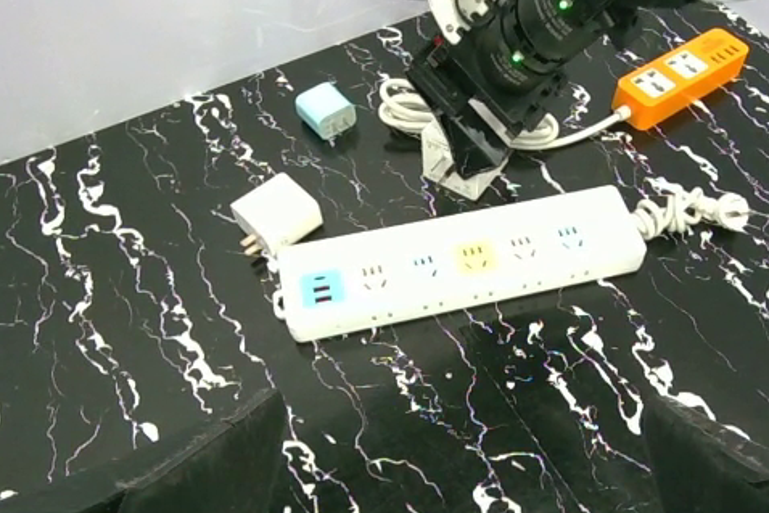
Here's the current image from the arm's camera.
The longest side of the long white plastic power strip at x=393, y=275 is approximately 0.297 metres.
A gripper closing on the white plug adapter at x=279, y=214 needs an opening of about 0.061 metres.
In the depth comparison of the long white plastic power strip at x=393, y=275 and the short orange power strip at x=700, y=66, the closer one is the long white plastic power strip.
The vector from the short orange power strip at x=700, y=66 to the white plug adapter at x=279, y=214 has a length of 0.449 metres.
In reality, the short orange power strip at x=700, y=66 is 0.057 metres wide.
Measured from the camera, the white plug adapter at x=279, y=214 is 0.531 metres away.
